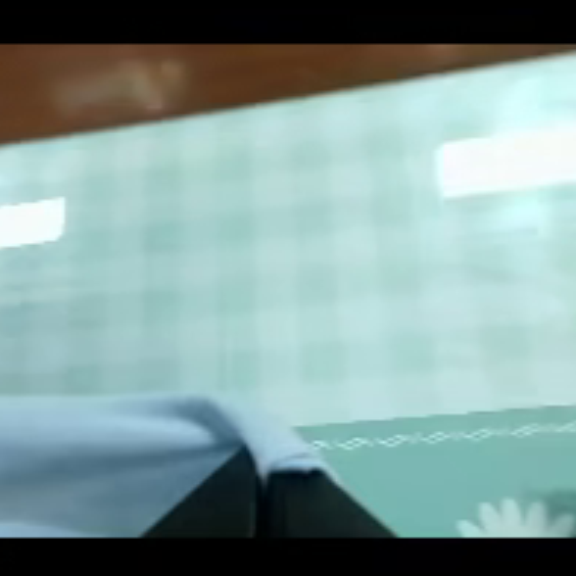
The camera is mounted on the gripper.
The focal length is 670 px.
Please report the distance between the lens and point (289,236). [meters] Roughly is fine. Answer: 0.68 m.
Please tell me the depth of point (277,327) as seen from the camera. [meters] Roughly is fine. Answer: 0.64 m.
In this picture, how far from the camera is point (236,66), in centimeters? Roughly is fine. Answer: 78 cm.
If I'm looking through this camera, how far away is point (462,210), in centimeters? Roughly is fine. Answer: 66 cm.
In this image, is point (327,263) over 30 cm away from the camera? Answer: Yes.
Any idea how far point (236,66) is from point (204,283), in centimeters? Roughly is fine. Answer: 27 cm.
